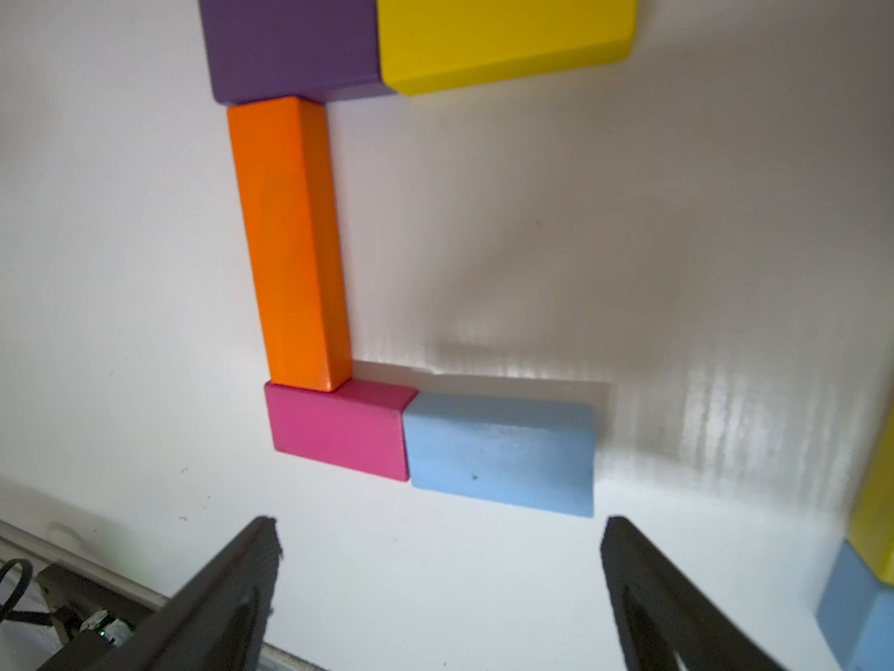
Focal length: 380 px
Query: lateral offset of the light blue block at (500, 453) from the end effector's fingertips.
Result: Right by 20 millimeters.
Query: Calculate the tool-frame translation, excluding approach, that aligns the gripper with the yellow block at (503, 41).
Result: Right by 16 millimeters; up by 106 millimeters.
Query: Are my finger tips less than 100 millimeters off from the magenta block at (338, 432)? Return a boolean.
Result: True
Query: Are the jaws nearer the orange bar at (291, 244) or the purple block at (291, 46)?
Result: The orange bar.
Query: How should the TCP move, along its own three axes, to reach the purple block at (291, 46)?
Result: Left by 43 millimeters; up by 108 millimeters; forward by 69 millimeters.
